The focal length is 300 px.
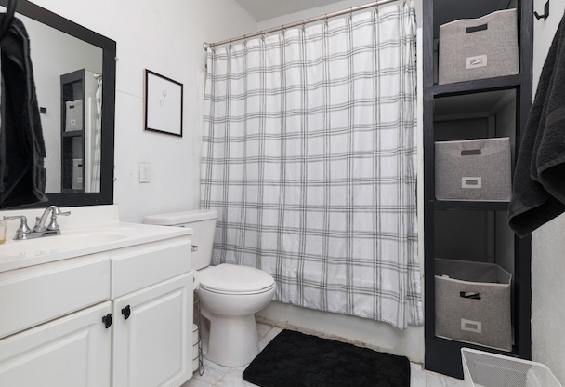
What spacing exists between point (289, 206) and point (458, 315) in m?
1.12

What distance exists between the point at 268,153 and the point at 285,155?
0.42ft

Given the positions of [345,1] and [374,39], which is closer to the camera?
[374,39]

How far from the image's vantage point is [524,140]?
3.16 ft

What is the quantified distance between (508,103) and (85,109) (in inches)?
115

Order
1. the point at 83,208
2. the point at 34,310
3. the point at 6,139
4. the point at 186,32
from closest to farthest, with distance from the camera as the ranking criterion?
the point at 6,139 < the point at 34,310 < the point at 83,208 < the point at 186,32

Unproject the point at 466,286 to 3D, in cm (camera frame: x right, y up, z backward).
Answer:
(96, -48, -154)

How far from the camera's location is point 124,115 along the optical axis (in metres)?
1.67

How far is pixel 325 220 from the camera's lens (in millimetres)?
1868

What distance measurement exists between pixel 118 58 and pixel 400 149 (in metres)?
1.63

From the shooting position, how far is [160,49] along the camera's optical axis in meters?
1.86

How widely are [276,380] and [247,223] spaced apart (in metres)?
0.97

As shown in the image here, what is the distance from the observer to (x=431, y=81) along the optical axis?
161 centimetres

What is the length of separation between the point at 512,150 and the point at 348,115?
0.86 metres

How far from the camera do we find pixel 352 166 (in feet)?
5.89

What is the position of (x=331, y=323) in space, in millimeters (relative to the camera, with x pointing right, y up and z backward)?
(322, -855, -1950)

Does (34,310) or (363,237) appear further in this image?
(363,237)

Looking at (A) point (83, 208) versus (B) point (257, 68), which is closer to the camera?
(A) point (83, 208)

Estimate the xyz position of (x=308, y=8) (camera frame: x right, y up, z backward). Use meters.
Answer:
(0.23, 1.61, -2.60)

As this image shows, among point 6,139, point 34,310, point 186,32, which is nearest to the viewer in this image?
point 6,139

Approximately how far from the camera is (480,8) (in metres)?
2.51

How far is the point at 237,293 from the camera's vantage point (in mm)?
1546

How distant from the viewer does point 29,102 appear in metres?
0.67
